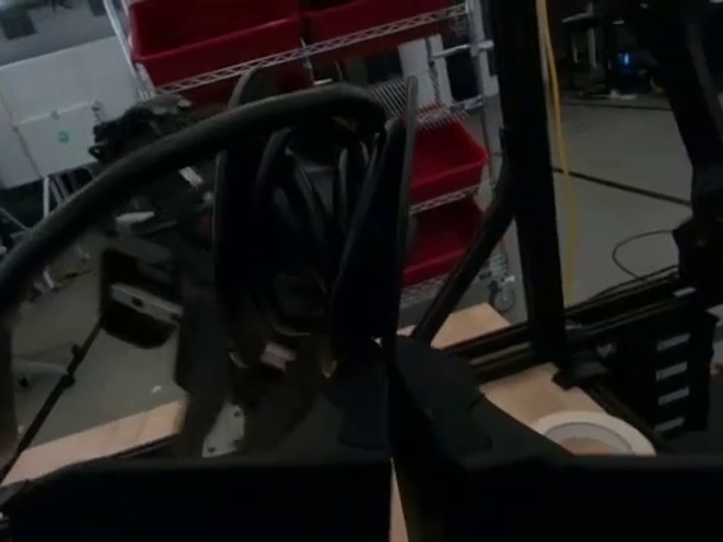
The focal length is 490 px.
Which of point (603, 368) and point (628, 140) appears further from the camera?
point (628, 140)

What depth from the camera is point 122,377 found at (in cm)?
243.7

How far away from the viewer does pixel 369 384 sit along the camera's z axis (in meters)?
0.079

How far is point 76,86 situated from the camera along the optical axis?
3909mm

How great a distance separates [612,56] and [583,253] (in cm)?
328.8

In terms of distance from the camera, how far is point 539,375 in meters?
0.586

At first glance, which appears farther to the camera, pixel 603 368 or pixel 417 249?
pixel 417 249

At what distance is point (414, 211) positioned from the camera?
1896 mm

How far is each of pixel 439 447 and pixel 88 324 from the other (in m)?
3.516

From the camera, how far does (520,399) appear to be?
558 mm

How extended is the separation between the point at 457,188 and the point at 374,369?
1863 mm

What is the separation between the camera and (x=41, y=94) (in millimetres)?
3847

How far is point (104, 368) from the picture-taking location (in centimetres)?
257.1

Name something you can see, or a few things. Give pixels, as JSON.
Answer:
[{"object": "cord", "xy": [302, 211]}]

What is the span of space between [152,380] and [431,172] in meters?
1.632

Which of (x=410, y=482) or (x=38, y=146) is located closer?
(x=410, y=482)

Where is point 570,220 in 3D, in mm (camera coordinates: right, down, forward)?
(1141, -275, 2691)

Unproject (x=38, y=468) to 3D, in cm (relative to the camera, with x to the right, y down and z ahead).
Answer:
(-44.1, 27.1, 64.6)
